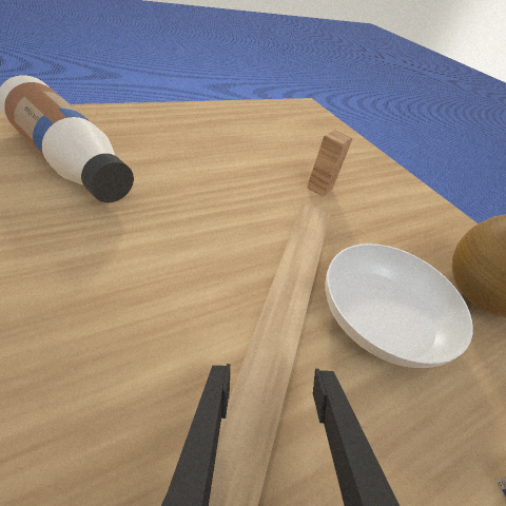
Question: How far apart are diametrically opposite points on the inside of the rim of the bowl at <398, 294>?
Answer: 8.2 centimetres

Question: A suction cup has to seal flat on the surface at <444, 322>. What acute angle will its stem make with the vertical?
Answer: 43°

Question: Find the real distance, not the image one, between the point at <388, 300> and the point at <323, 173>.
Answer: 12.3 centimetres

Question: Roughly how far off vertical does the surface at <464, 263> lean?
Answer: 4°

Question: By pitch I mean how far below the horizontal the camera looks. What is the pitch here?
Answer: 44°

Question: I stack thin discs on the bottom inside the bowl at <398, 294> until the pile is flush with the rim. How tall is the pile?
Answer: 1.7 centimetres

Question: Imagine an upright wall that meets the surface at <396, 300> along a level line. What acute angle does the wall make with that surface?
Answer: 90°

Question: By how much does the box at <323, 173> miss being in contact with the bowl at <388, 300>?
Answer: 8.2 centimetres

